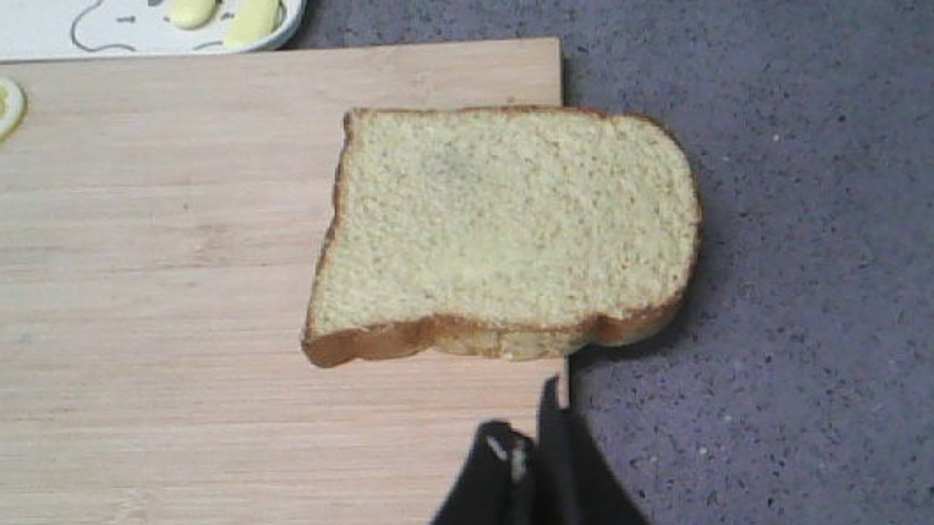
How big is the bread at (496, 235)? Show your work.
Actual size ≈ 13.8 cm
Edge pixels: (327, 238), (697, 232)
Apparent size = √((697 - 327)² + (238 - 232)²) = 370 px
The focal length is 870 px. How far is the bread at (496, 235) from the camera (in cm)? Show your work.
Depth = focal length · actual size / apparent size = 870 · 13.8 / 370 = 32.4 cm
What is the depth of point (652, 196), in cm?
32.7
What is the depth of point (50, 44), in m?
0.458
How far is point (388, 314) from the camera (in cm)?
30.4
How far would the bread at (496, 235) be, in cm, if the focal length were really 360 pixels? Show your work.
Depth = focal length · actual size / apparent size = 360 · 13.8 / 370 = 13.4 cm
